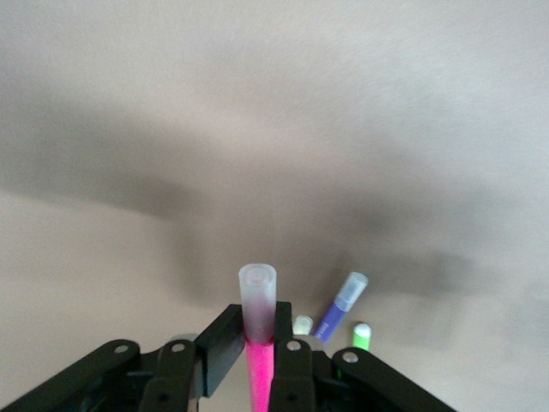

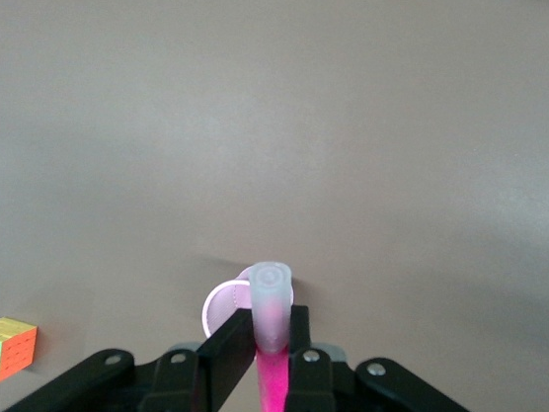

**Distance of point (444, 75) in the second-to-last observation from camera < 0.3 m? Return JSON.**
{"result": true}

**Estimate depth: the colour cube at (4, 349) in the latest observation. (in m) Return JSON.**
{"result_m": 0.545}

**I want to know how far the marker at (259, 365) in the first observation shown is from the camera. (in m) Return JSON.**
{"result_m": 0.154}

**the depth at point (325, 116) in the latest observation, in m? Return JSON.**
{"result_m": 0.483}

